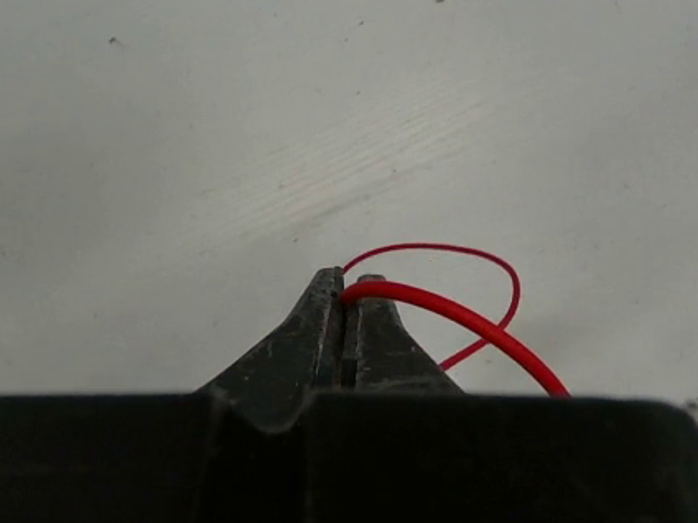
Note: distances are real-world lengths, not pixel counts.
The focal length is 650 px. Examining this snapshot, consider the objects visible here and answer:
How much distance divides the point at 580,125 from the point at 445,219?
0.12 meters

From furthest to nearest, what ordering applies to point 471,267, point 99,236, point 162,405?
point 471,267 → point 99,236 → point 162,405

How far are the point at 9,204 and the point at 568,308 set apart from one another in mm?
359

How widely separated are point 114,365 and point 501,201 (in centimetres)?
26.5

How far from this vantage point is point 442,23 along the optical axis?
0.42 m

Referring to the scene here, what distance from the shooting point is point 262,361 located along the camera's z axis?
94mm

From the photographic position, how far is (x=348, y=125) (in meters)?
0.41

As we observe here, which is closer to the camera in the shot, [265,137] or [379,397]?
[379,397]

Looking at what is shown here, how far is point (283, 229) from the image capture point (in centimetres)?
40.8

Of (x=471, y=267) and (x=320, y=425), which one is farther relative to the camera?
(x=471, y=267)

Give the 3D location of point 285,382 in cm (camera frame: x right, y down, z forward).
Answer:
(-0.8, 1.5, 8.5)

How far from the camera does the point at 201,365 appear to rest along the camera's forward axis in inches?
15.95

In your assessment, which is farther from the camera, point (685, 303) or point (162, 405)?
point (685, 303)

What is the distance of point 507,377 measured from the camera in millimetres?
432

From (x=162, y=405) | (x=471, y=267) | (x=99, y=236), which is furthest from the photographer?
(x=471, y=267)

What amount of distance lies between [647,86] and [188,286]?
0.34 metres

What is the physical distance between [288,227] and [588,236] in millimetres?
204

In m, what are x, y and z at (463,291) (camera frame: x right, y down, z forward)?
(0.076, 0.020, 0.426)

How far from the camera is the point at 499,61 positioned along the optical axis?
423mm

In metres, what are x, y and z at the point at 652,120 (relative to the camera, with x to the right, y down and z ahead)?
(0.215, -0.099, 0.439)

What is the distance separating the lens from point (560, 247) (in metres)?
0.43

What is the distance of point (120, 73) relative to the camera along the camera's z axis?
0.39m

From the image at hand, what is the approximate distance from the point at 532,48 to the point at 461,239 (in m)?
0.14
